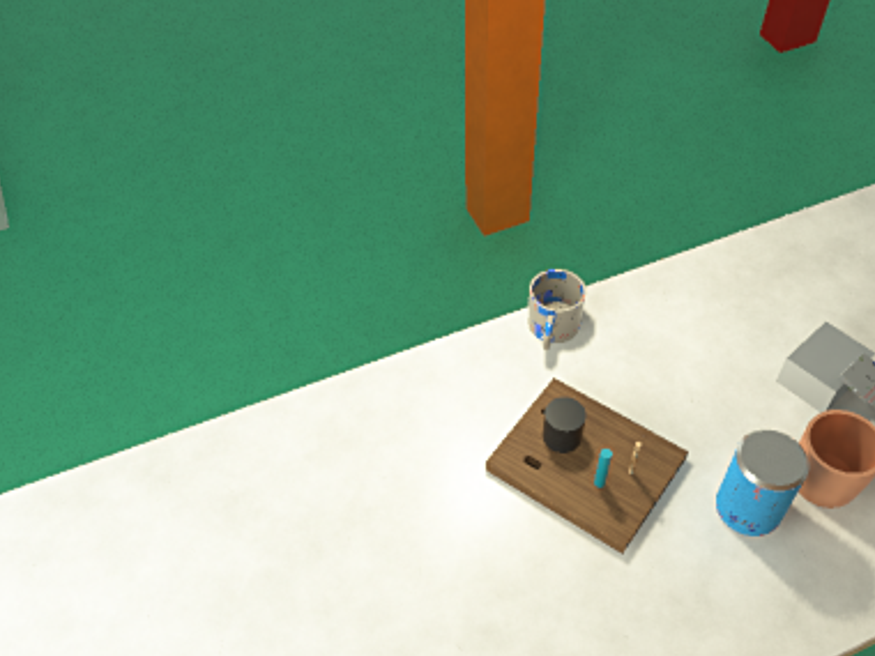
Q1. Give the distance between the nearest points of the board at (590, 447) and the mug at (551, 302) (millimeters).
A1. 37 mm

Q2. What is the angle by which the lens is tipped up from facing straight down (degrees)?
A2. 39°

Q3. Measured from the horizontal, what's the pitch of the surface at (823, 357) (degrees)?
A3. 0°

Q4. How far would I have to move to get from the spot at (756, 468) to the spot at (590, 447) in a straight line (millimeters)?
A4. 197 mm

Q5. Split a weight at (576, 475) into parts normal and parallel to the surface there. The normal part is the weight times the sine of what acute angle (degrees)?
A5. 90°

